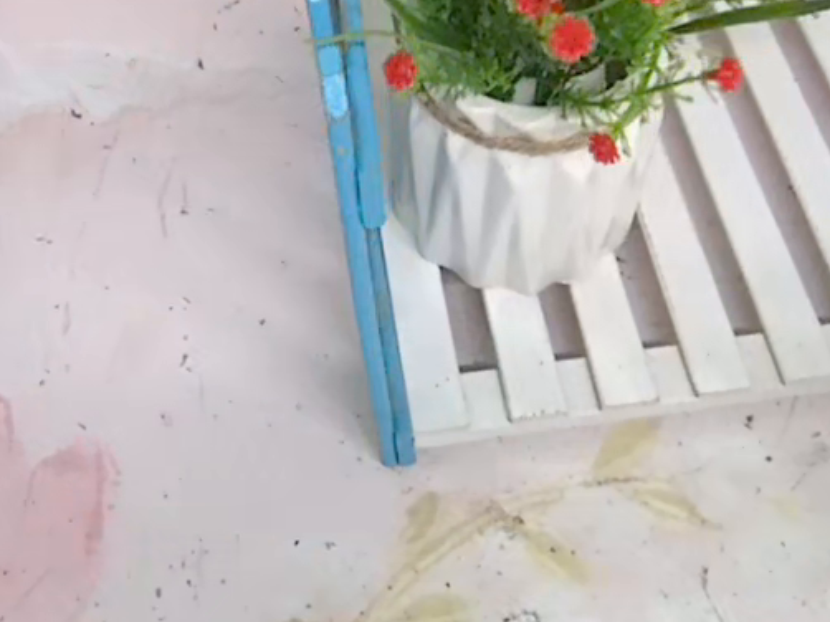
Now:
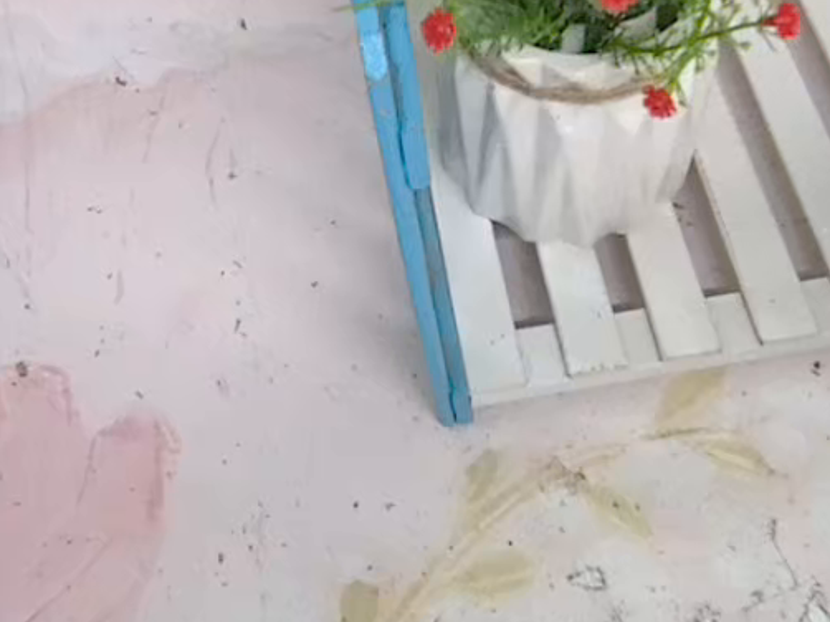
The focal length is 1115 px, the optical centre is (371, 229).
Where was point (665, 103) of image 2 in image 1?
[611, 151]
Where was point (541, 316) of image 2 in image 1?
[485, 361]
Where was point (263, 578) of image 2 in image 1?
[201, 613]
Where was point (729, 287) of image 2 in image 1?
[668, 339]
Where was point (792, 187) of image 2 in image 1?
[730, 245]
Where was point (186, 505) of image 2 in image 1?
[125, 538]
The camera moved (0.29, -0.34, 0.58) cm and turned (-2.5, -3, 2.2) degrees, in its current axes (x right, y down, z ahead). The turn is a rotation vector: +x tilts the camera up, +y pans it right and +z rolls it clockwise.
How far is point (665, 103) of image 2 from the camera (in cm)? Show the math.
In image 1: (611, 151)
Lens distortion: small, but non-square pixels can throw off triangulation
Estimated depth ≈ 32.2 cm
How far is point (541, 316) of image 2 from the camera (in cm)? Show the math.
In image 1: (485, 361)
Lens distortion: small
Without the rotation = (485, 361) rotated by (2.5, 3, -2.2) degrees = (548, 307)
Shift in y = 307 - 316 = -9 px, too small to triangulate
Estimated depth ≈ 37.2 cm
